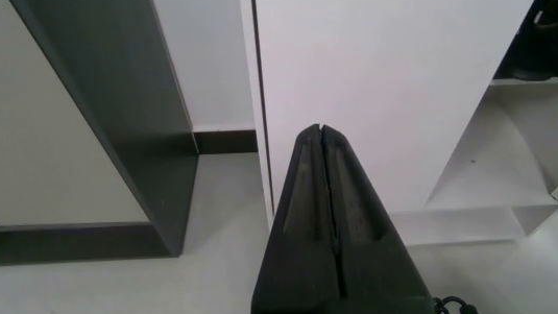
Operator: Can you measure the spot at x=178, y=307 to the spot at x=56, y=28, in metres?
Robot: Roughly 0.416 m in a straight line.
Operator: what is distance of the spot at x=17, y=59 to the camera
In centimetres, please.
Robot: It's about 28.2 cm away.
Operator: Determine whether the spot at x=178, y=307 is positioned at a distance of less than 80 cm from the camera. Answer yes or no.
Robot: yes
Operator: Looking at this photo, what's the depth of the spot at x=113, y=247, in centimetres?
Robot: Depth: 57.5 cm.
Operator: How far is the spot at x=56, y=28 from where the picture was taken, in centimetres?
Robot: 28.3 cm, roughly.
